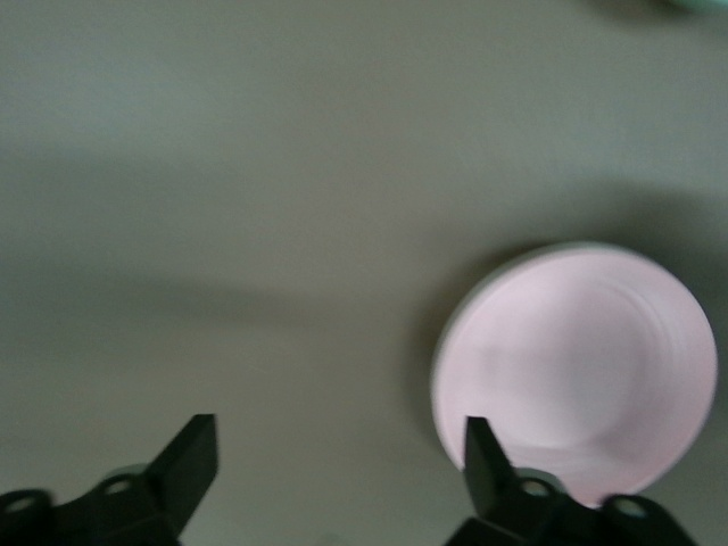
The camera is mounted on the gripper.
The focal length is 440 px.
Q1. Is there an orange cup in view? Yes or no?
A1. no

Q2. Point to the pink plate.
A2. [581, 365]

